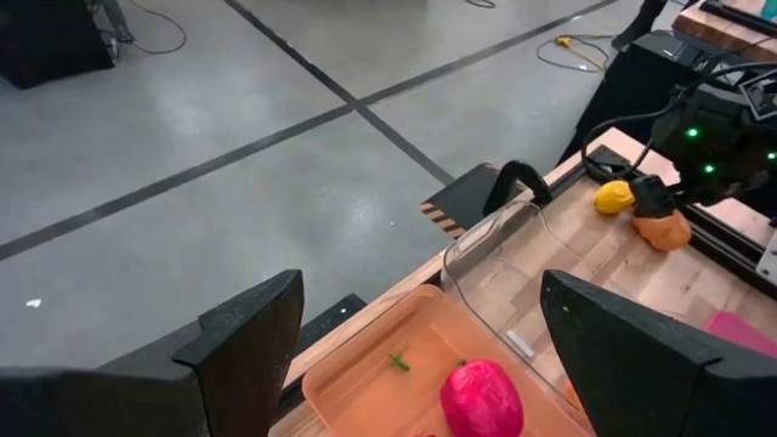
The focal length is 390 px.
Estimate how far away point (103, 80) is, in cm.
215.4
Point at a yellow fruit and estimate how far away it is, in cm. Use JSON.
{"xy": [613, 199], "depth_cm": 63.1}
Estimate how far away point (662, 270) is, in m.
0.592
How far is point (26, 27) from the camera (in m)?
1.914
